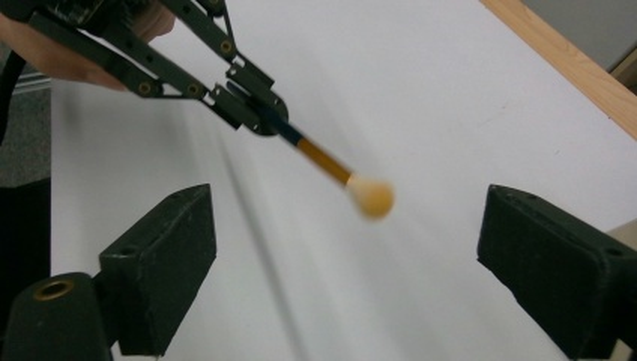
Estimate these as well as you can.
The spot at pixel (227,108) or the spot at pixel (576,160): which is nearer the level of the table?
the spot at pixel (576,160)
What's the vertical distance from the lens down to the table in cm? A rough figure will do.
22cm
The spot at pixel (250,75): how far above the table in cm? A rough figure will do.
11cm
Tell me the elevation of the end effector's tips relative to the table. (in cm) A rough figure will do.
13cm
